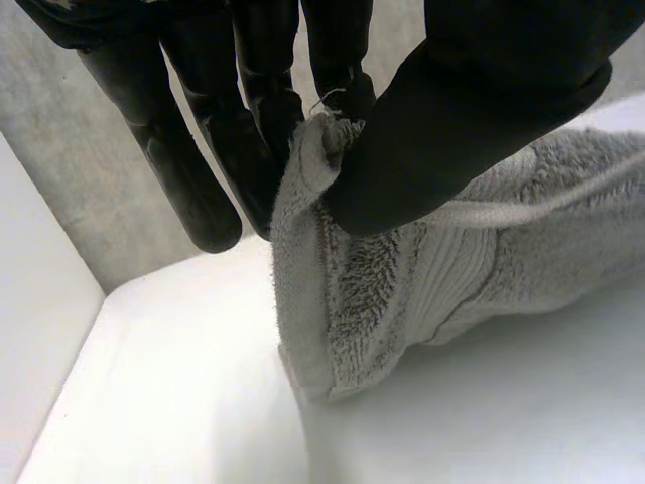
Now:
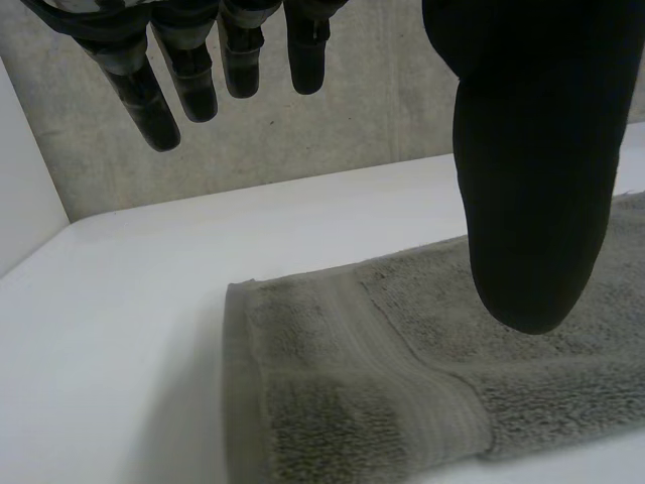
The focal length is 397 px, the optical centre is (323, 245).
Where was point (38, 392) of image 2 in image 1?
[160, 470]
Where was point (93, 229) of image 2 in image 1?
[130, 300]
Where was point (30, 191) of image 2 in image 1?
[71, 278]
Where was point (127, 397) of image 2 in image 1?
[229, 465]
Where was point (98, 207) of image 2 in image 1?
[126, 275]
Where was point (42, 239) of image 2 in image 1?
[90, 318]
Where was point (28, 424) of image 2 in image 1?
out of view
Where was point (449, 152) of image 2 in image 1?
hidden
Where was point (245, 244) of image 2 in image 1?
[272, 303]
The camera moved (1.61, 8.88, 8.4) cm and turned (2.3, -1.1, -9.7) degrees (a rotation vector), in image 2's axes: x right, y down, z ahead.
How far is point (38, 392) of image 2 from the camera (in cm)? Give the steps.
Match in image 1: (160, 470)
Lens distortion: small
With the camera's turn undone = (160, 470) rotated by (-2.3, 1.1, 9.7) degrees = (128, 459)
Parallax in x = 128 − 38 = 90 px
Pixels from centre = 128 − 323 = -195 px
Depth = (focal length × move right − pixels from centre × move ahead) / parallax = (397 × 1.61 − (-195) × 8.4) / 90 = (639.17 − (-1638)) / 90 = 2277.17 / 90 = 25.3 cm
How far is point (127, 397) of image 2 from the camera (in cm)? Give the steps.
Match in image 1: (229, 465)
Lens distortion: small
With the camera's turn undone = (229, 465) rotated by (-2.3, 1.1, 9.7) degrees = (197, 466)
Parallax in x = 197 − 127 = 70 px
Pixels from centre = 197 − 323 = -126 px
Depth = (focal length × move right − pixels from centre × move ahead) / parallax = (397 × 1.61 − (-126) × 8.4) / 70 = (639.17 − (-1058.4)) / 70 = 1697.57 / 70 = 24.3 cm
